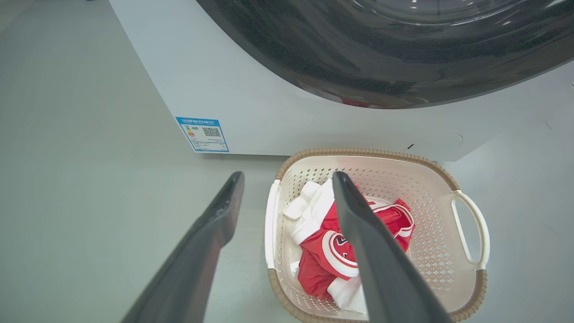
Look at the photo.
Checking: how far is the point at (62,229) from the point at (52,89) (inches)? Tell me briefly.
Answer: It's about 15.0 inches.
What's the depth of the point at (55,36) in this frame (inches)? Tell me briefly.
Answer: Estimated at 23.6 inches.
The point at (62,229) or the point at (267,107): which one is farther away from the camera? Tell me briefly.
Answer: Looks like the point at (62,229).
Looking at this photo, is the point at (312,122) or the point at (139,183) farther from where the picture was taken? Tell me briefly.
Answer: The point at (139,183).
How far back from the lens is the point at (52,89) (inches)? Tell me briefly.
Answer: Maybe 20.3 inches.
